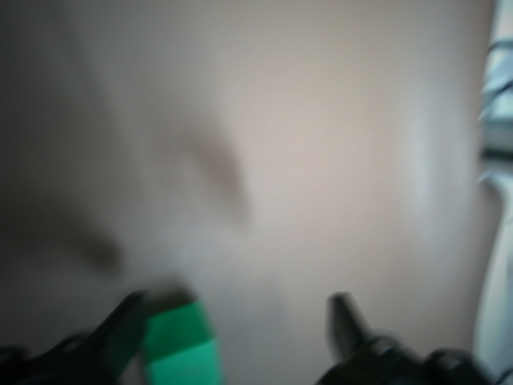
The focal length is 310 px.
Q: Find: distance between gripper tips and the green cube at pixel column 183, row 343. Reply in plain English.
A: Straight-line range from the fingertips to the green cube at pixel column 183, row 343: 0.034 metres.
